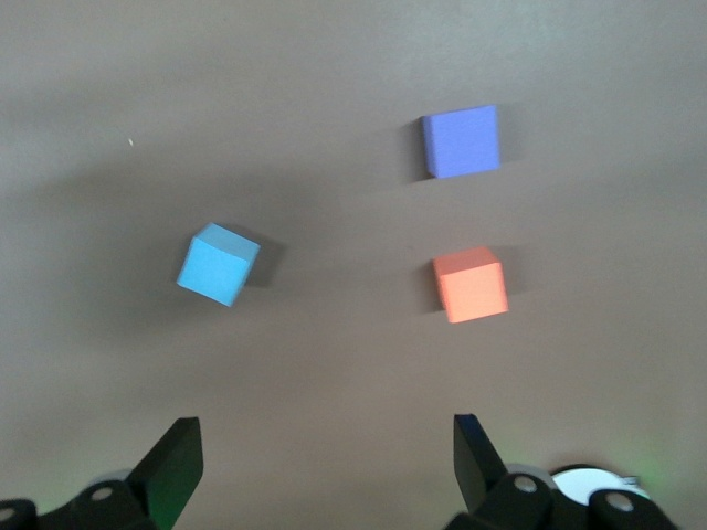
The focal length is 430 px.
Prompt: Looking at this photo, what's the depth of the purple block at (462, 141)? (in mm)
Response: 411 mm

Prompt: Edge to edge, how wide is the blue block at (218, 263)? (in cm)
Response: 6.7 cm

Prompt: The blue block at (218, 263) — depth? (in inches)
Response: 17.5 in

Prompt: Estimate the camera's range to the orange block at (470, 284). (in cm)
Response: 46.4 cm

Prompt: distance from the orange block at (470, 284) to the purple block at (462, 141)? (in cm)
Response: 15.1 cm

